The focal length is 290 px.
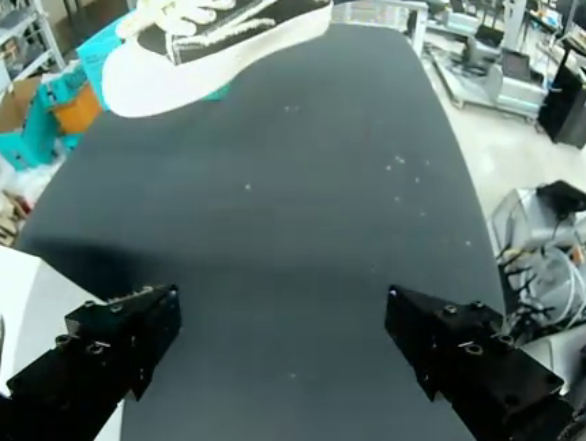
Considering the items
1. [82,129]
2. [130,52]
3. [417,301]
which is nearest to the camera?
[417,301]

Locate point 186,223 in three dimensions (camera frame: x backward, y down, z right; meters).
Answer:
(-0.319, 0.005, -0.124)

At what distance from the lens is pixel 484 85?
1599mm

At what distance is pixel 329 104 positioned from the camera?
43.0 cm

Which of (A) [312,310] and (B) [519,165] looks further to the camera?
(B) [519,165]

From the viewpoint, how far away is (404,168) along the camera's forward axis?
1.138 feet

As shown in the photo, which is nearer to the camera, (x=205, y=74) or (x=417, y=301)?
(x=417, y=301)

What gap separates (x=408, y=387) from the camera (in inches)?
8.26

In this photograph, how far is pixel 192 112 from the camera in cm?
44.2

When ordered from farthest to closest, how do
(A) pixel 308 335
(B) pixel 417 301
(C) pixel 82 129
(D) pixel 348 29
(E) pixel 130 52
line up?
1. (C) pixel 82 129
2. (D) pixel 348 29
3. (A) pixel 308 335
4. (E) pixel 130 52
5. (B) pixel 417 301

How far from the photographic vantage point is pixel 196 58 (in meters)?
0.19

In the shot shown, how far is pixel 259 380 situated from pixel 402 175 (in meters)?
0.28

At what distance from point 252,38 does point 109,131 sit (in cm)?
39.0

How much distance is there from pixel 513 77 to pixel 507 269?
1387mm

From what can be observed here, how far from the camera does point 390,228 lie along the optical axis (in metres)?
0.30

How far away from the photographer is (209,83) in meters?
0.21

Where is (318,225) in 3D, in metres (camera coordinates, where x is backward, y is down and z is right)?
(-0.308, 0.006, 0.027)

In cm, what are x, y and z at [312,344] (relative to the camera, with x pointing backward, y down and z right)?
(-24.0, 11.1, 1.8)

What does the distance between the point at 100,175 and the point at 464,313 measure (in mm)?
475

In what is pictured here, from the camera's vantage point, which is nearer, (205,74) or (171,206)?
(205,74)

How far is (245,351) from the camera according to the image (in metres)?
0.24

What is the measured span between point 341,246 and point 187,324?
0.565 ft

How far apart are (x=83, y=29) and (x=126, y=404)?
113.88 inches
